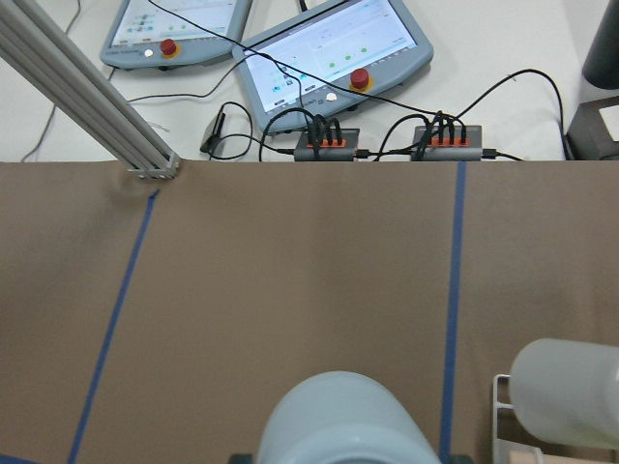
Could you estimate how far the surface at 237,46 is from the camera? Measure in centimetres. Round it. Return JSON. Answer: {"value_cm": 80}
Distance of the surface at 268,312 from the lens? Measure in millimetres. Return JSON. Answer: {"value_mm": 507}
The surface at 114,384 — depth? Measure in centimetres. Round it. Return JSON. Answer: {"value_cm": 52}
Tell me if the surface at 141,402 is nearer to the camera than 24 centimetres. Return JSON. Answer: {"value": false}
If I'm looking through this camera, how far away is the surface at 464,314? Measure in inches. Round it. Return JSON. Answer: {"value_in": 18}
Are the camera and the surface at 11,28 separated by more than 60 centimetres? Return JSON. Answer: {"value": false}
